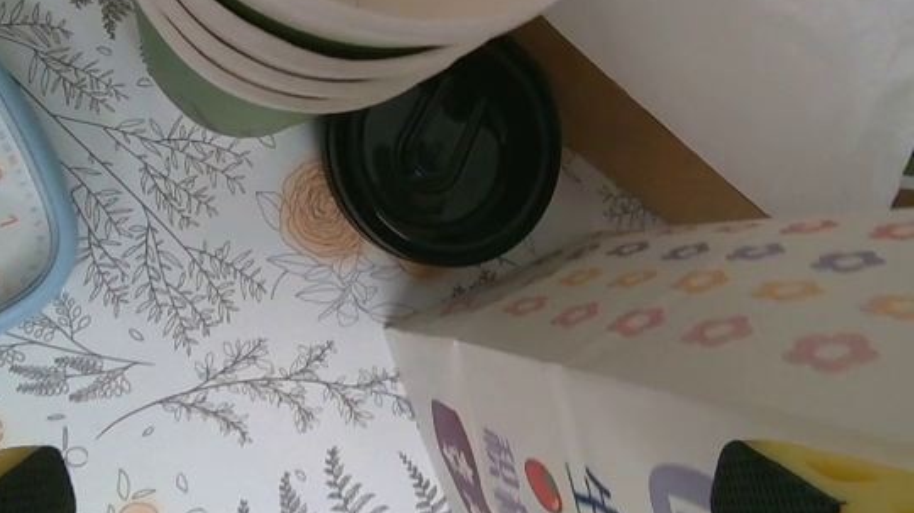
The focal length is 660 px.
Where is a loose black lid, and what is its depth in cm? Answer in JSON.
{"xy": [444, 171], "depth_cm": 25.5}
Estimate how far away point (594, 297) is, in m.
0.213
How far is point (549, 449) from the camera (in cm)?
18.0
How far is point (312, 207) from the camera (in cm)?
25.4
